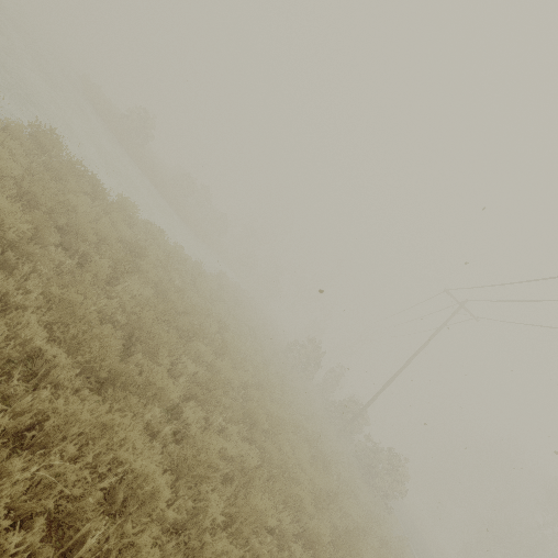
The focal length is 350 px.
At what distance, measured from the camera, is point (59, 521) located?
3.21 meters

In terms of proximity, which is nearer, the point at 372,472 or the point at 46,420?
the point at 46,420

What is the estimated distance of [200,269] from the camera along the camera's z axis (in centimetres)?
1581

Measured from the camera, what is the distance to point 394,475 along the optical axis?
1815cm

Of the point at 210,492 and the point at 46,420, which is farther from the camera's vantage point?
the point at 210,492

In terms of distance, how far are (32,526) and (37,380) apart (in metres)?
1.70

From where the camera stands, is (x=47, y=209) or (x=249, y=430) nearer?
(x=47, y=209)

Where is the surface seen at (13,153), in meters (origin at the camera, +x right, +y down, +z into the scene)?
(-4.79, -2.28, 6.82)

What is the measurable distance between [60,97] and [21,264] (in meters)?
16.4

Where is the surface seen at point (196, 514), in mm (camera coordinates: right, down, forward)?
(-1129, 3269, 4849)

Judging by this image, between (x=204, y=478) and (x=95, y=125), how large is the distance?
70.4 feet

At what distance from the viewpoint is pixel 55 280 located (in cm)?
499

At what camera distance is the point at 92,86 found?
97.3ft

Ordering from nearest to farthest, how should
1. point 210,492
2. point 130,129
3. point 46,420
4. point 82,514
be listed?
point 82,514
point 46,420
point 210,492
point 130,129

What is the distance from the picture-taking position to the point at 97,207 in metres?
9.31

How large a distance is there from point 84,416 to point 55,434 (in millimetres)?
321

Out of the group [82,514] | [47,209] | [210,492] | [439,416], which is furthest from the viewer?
[439,416]
